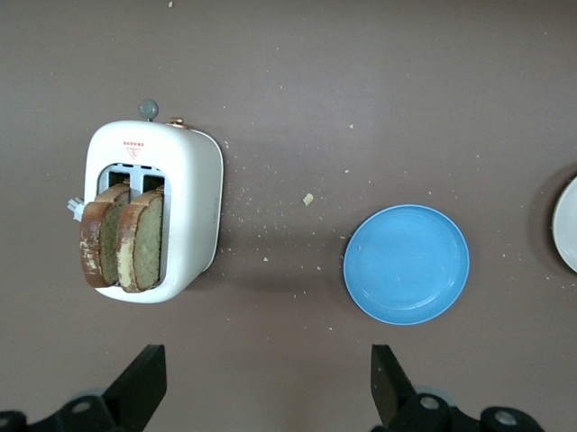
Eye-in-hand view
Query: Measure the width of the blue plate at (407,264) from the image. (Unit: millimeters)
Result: 199 millimeters.
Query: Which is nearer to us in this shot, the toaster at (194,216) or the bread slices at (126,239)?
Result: The bread slices.
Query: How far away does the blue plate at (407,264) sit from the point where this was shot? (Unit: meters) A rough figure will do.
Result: 0.57 meters.
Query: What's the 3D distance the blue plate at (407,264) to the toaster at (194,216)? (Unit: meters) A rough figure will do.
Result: 0.35 meters.
